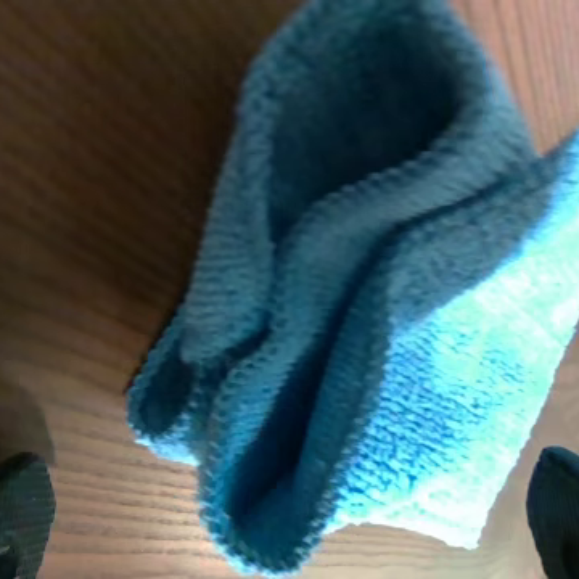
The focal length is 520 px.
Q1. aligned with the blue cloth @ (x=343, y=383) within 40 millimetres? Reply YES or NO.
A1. YES.

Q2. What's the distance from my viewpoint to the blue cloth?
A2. 97 millimetres.

